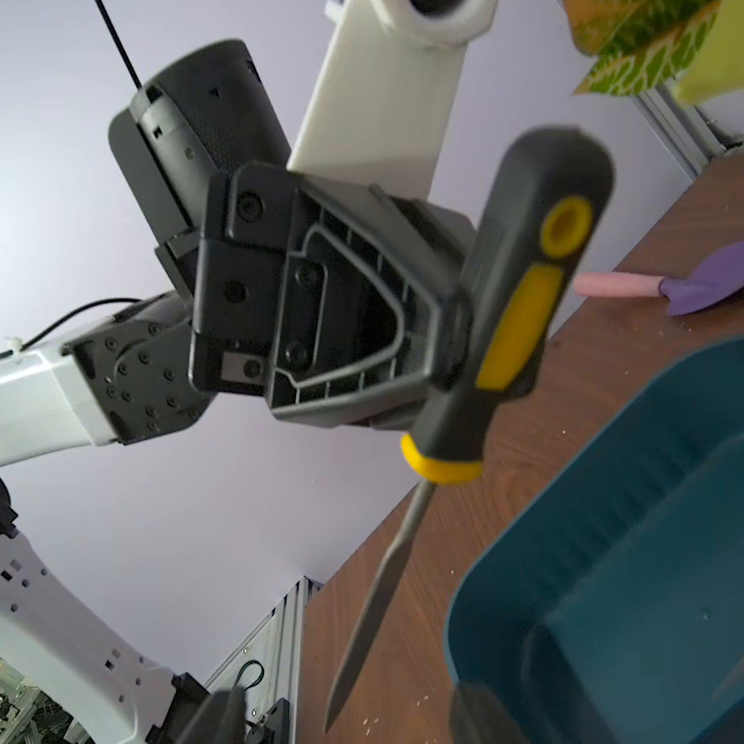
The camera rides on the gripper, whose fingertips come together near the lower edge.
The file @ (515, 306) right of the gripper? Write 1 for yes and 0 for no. 1
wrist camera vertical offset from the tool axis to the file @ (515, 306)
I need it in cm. Up: 6.6 cm
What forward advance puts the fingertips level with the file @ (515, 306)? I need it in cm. 2.8 cm
